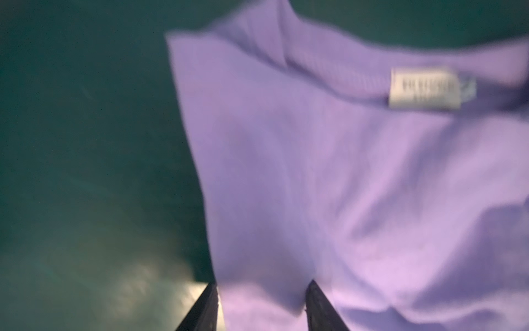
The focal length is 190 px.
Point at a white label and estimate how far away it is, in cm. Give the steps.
Pixel: (421, 87)
Endpoints: (390, 87), (460, 89)
Apparent size = √((460 - 390)² + (89 - 87)²) = 70 px
Physical size ≈ 3.4 cm
Depth = focal length × physical size / apparent size = 190 × 3.4 / 70 = 9.2 cm
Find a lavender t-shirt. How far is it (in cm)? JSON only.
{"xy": [373, 199], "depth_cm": 9.0}
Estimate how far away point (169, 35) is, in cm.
8.1
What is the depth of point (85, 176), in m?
0.086
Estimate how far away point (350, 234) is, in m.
0.096
